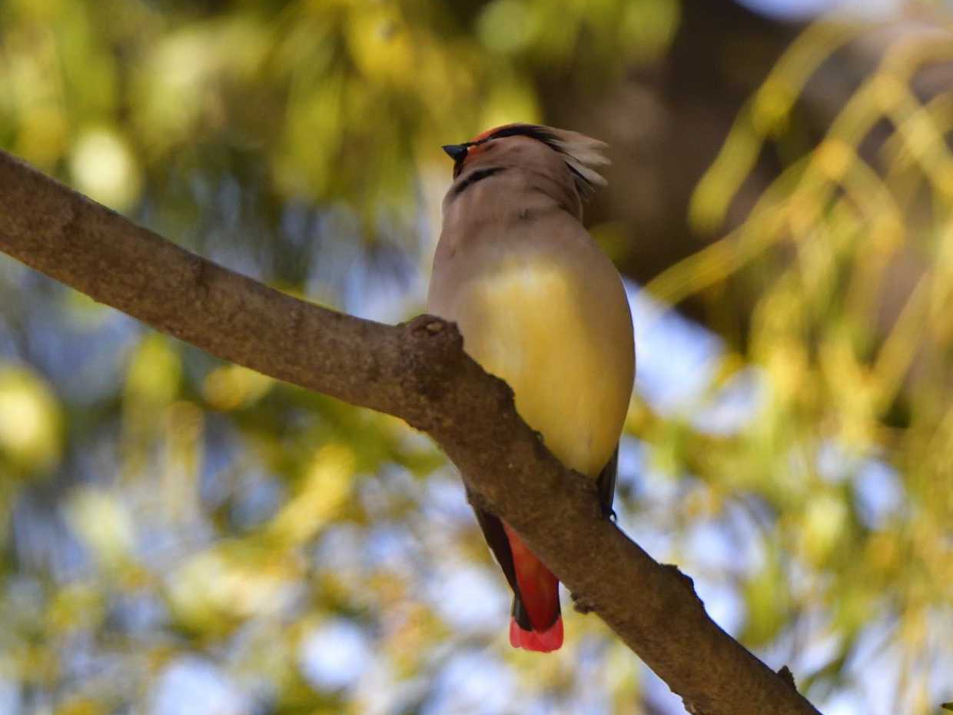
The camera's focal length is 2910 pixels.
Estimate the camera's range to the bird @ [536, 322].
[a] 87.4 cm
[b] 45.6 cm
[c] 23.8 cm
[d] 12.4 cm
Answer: a
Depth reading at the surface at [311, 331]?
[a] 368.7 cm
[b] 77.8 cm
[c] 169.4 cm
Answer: b
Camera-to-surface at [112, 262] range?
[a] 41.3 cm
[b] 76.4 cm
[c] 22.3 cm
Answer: b
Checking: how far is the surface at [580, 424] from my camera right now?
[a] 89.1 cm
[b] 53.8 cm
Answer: a
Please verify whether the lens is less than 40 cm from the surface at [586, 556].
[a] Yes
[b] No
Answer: b
